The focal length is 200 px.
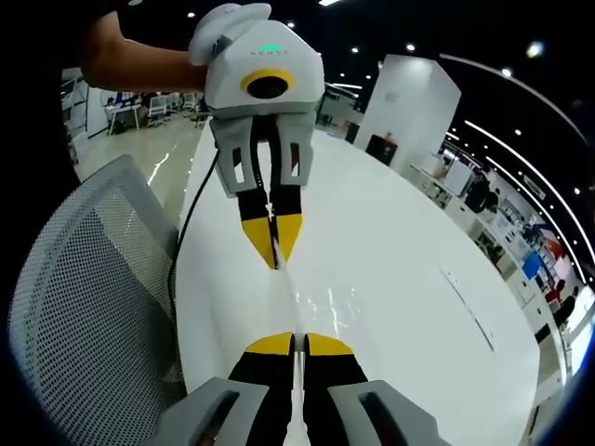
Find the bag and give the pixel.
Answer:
(292, 302)

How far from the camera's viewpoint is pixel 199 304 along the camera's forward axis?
212mm

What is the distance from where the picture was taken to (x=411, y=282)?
354 mm

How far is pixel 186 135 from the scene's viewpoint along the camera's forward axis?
297.5 cm

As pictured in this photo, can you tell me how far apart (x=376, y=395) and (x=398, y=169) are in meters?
2.700

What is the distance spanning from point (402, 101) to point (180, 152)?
317.2 cm

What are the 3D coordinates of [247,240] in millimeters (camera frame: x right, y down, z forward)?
(-81, 3, 321)

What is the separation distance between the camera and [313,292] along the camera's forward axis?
0.915ft

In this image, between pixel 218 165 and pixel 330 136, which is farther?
pixel 330 136

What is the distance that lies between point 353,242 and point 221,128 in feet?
1.107

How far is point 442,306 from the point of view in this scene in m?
0.322

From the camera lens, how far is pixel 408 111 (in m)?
1.909

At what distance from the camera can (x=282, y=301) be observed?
0.252 meters

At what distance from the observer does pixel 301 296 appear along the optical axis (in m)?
0.267

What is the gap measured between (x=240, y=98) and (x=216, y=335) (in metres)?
0.226

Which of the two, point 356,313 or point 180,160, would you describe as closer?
point 356,313

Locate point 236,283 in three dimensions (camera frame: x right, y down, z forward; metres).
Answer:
(-0.081, 0.061, 0.253)
